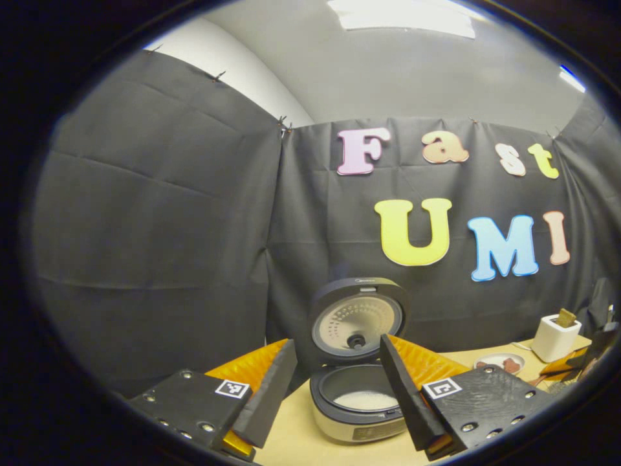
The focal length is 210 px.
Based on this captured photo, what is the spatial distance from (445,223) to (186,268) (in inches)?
42.10

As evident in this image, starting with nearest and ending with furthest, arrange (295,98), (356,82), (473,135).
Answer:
1. (473,135)
2. (356,82)
3. (295,98)

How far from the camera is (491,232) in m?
0.658

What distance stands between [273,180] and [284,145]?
333 millimetres

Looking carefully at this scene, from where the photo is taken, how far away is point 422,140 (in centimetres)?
92.5

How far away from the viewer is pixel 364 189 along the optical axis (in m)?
0.978

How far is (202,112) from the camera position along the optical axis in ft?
2.368

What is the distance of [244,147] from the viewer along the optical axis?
999 mm

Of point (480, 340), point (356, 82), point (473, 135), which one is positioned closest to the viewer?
point (480, 340)

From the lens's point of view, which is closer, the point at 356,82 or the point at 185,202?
the point at 185,202

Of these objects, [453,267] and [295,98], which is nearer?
[453,267]

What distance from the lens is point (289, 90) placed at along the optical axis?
2.346m

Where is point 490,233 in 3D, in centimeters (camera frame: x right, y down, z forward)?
(79.2, -0.2, 65.9)

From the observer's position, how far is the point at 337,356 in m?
0.444

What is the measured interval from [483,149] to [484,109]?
198.3 cm

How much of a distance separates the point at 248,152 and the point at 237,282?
2.505 feet

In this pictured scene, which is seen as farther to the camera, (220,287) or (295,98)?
(295,98)

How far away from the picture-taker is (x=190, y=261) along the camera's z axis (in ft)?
2.226

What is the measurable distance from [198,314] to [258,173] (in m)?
0.854

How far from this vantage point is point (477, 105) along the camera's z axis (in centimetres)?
148.7

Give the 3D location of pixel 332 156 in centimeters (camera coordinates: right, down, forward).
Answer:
(11.8, -49.9, 111.5)

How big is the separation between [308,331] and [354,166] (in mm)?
946

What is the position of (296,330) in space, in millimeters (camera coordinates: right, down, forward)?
(-84, 550, 928)
